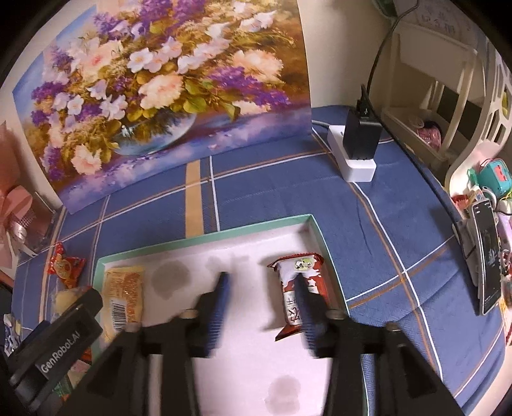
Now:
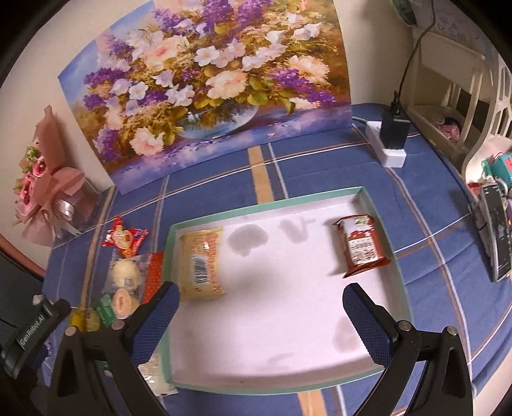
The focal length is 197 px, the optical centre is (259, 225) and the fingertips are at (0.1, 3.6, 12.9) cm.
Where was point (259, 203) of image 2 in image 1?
[186, 235]
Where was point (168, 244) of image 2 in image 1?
[95, 280]
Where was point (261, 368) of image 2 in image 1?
out of view
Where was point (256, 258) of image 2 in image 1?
[178, 303]
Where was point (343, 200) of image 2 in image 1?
[287, 231]
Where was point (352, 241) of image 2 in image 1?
[289, 293]
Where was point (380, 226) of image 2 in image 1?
[332, 267]
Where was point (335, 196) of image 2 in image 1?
[275, 226]
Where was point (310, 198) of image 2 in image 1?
[243, 231]
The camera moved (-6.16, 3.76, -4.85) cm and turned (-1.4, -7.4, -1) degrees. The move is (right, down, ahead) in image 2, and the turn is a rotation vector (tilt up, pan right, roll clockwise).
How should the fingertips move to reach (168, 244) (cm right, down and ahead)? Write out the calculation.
Match in image 1: (95, 280)
Lens distortion: too large to triangulate
Depth by eye ~ 26.6 cm
Right of the camera ~ -13.3 cm
Down from the camera ~ 2.9 cm
From the fingertips = (right, down, depth) - fingertips = (-13.3, 2.9, 26.6) - (0.1, 3.6, 12.9) = (-13.4, -0.7, 13.7) cm
Between the fingers? no
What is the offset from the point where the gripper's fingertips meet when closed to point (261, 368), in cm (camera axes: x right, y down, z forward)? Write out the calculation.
Match in image 1: out of view, so can't triangulate
Depth by eye ~ 18.1 cm
Right of the camera ~ 0.3 cm
Down from the camera ~ 16.4 cm
From the fingertips = (right, down, depth) - fingertips = (0.3, 16.4, 18.1) - (0.1, 3.6, 12.9) = (0.2, 12.8, 5.2) cm
Between the fingers? no
